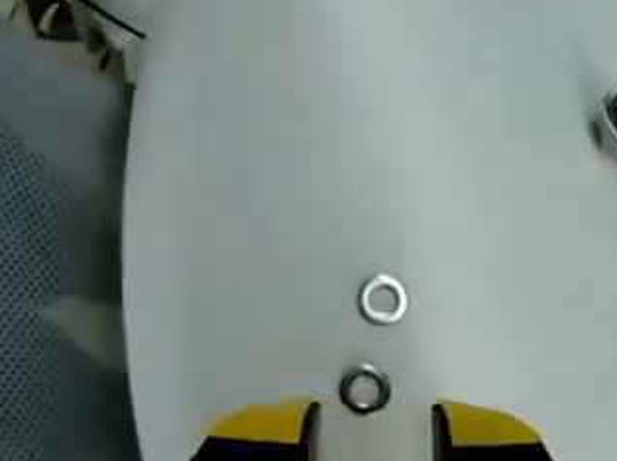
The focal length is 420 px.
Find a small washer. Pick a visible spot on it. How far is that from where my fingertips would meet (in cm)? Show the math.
Where the fingertips would meet: pixel (367, 413), depth: about 12.5 cm
Small washer: pixel (384, 283), depth: about 16.0 cm
Forward = object depth - fingertip depth = 16.0 - 12.5 = 3.5 cm
Right of the fingertips: about 0.7 cm
Down from the fingertips: about -3.9 cm
Total distance = sqrt(forward^2 + right^2 + down^2) = sqrt(3.5^2 + 0.7^2 + (-3.9)^2) = 5.3 cm
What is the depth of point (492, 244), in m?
0.16
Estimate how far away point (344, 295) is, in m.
0.16
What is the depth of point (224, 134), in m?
0.18
